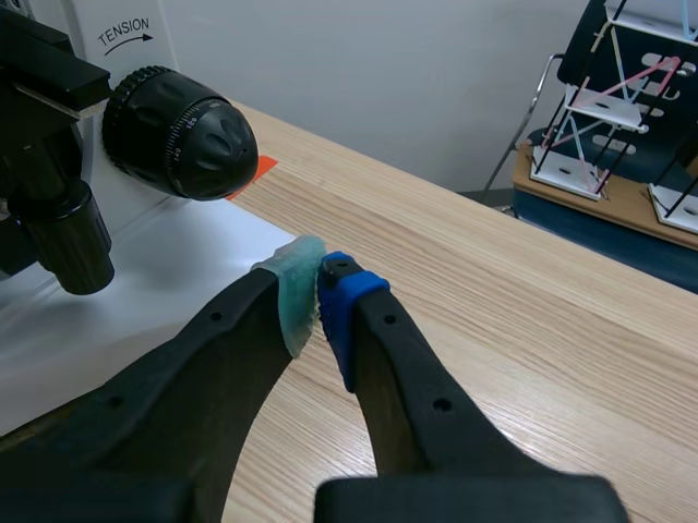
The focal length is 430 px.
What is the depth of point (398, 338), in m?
0.08
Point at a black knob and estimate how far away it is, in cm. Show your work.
Location: (180, 135)
Endpoints: (156, 187), (206, 87)
Span in the image = √((206 - 156)² + (187 - 87)²) = 112 px
True span ≈ 5.1 cm
Distance from the camera = focal length · true span / span in the image = 430 · 5.1 / 112 = 19.6 cm
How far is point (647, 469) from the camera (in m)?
0.26
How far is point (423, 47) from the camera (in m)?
1.12
